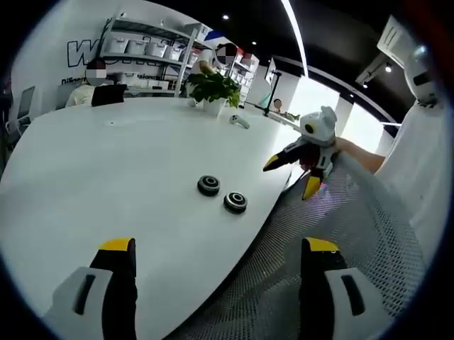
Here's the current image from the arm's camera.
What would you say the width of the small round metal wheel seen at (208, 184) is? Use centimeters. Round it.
That'd be about 4 centimeters.

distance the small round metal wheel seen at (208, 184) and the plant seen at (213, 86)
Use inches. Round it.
approx 30 inches

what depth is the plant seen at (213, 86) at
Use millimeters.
Maybe 804 millimeters.

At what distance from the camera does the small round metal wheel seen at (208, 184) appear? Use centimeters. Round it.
Roughly 28 centimeters from the viewpoint.

